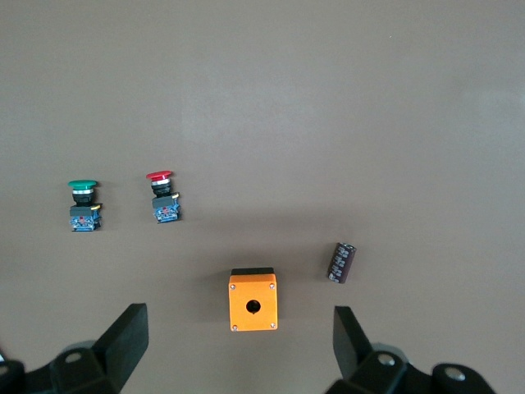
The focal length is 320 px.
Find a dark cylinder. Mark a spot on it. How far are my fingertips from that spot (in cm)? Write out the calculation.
Where the fingertips would meet: pixel (243, 313), depth ≈ 16.4 cm
Dark cylinder: pixel (345, 252), depth ≈ 51.2 cm
Ahead = object depth - fingertip depth = 51.2 - 16.4 = 34.8 cm
Right of the fingertips ≈ 14.2 cm
Down from the fingertips ≈ 2.8 cm
Distance = sqrt(ahead^2 + right^2 + down^2) = sqrt(34.8^2 + 14.2^2 + 2.8^2) = 37.7 cm
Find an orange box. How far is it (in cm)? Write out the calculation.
Location: (252, 287)
Edges: (252, 269), (254, 330)
Span in the image = sqrt((254 - 252)^2 + (330 - 269)^2) = 61 px
True span ≈ 9.4 cm
Depth = focal length * true span / span in the image = 320 * 9.4 / 61 = 49.3 cm
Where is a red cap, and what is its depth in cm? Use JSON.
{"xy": [156, 176], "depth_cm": 48.0}
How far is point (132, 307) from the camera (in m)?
0.14
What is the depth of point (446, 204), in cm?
53.4
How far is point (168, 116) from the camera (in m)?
0.50
